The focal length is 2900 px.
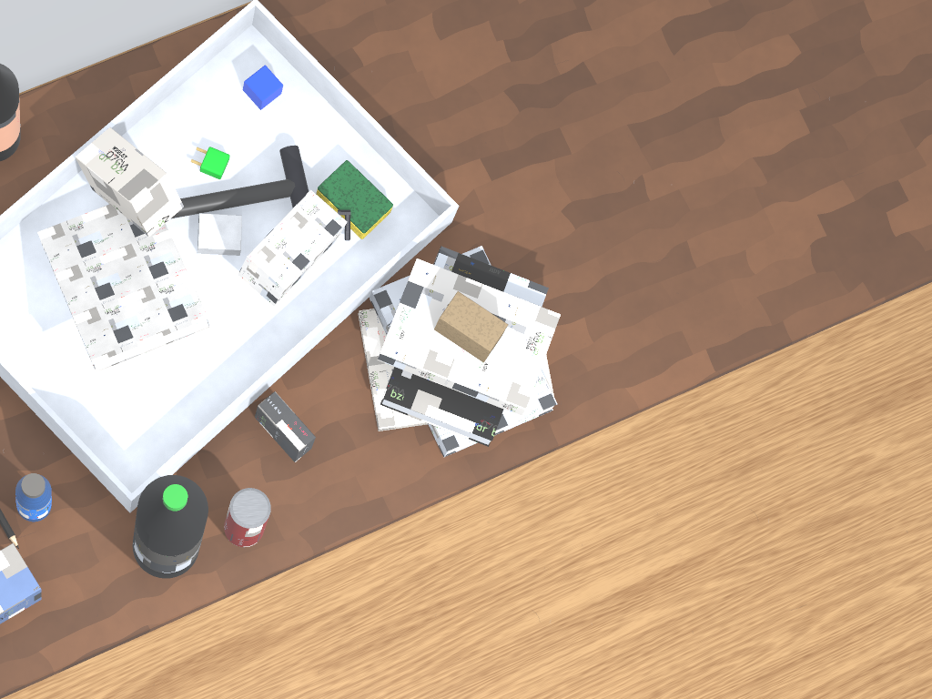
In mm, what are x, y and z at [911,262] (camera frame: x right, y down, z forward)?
(626, -122, 4069)

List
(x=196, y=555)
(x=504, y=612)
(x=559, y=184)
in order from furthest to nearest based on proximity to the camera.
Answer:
1. (x=504, y=612)
2. (x=559, y=184)
3. (x=196, y=555)

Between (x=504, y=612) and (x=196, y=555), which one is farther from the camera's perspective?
(x=504, y=612)

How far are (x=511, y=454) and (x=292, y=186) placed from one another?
1.545 feet

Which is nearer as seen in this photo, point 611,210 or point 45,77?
point 611,210

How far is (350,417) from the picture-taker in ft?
12.799

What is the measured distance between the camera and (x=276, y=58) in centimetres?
401.6

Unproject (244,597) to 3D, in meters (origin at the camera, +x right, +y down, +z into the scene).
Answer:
(-0.348, 0.390, 4.555)

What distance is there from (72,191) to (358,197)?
387mm

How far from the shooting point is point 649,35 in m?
4.104

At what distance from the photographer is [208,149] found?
12.944ft

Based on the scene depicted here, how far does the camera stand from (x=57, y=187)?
154.06 inches

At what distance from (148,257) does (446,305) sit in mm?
398

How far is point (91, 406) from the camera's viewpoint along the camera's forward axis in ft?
12.642

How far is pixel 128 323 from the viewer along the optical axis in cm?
377.1

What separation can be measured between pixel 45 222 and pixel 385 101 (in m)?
0.500

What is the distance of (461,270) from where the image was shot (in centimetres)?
388.8
